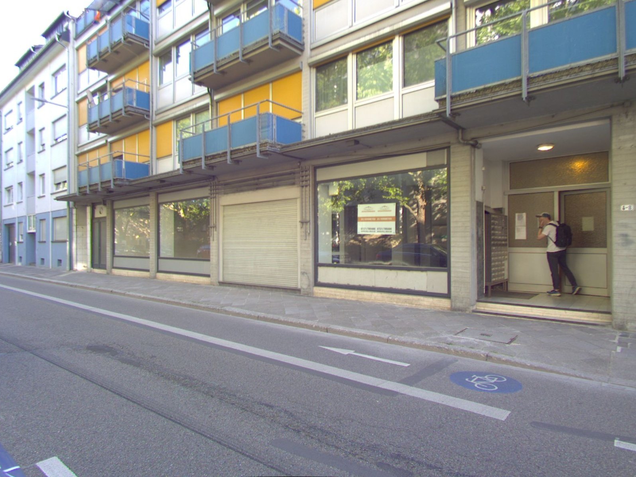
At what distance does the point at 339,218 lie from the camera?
12.0 metres

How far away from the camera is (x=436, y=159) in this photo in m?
8.49

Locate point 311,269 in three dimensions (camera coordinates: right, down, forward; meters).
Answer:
(-0.18, 0.79, 10.43)

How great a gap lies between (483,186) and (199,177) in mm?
8818

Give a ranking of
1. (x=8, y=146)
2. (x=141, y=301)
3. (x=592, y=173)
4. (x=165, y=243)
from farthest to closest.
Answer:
(x=8, y=146) > (x=165, y=243) > (x=141, y=301) > (x=592, y=173)

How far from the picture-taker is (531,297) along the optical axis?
8.54 metres

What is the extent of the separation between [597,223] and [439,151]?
3822mm

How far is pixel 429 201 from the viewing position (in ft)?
53.1

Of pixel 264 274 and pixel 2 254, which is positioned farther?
pixel 2 254

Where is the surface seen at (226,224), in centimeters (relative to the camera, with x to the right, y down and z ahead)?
(-299, -44, 1273)

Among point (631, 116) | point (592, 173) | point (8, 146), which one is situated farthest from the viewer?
point (8, 146)

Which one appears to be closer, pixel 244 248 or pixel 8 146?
pixel 244 248

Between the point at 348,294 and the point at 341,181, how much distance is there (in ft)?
9.06

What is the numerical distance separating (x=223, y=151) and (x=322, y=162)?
269 cm

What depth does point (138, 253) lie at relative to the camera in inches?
742

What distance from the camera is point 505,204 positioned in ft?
32.3

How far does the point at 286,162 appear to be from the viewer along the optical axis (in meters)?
10.9

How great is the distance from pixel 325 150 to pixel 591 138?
5.39 meters

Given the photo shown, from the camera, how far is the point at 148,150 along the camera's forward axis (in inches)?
621

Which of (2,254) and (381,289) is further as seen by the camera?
(2,254)

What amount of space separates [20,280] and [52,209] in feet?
17.8

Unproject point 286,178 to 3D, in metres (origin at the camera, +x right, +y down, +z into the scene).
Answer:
(-0.88, -1.61, 10.87)

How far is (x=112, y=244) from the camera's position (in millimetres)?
17677
